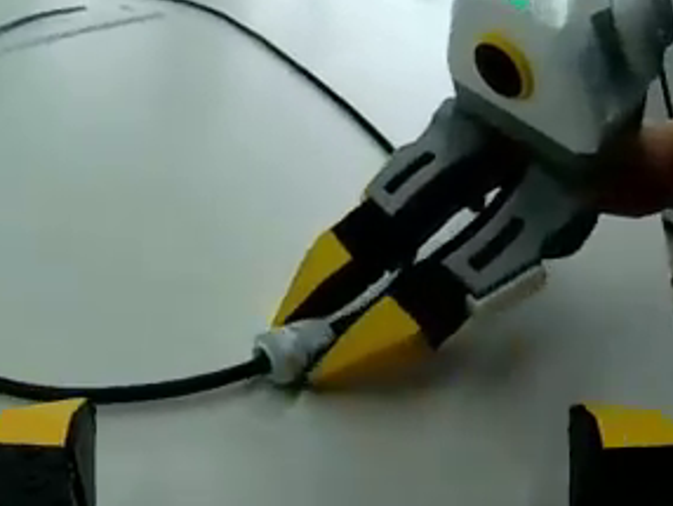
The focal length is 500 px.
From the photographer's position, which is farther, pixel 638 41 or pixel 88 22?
pixel 88 22

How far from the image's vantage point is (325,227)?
0.921ft

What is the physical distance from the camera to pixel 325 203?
0.977 ft

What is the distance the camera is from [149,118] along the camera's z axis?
0.32m

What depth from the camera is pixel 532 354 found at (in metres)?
0.24

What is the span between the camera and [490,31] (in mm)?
155

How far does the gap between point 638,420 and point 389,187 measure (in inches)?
5.78

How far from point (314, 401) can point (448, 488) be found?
64 millimetres

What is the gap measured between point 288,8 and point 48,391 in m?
0.62

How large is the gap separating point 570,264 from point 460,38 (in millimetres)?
206

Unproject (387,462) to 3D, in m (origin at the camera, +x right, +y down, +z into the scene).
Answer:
(0.019, 0.082, 0.181)

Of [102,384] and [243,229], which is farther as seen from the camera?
[243,229]

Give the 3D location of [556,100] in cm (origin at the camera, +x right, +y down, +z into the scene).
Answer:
(7.5, -5.0, 15.1)

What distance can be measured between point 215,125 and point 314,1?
1.547ft

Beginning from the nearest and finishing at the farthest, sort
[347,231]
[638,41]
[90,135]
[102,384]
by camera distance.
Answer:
[638,41] < [102,384] < [347,231] < [90,135]

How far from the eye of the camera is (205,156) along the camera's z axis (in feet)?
0.99

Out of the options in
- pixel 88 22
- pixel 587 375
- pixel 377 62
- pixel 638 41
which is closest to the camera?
pixel 638 41

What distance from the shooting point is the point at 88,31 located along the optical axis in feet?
1.36

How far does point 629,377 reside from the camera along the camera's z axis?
0.801 feet

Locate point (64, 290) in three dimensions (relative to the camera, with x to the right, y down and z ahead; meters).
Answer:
(-0.119, 0.020, 0.197)

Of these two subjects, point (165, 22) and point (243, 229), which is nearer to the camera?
point (243, 229)

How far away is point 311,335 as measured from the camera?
0.641ft

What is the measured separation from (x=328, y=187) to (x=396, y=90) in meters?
0.21
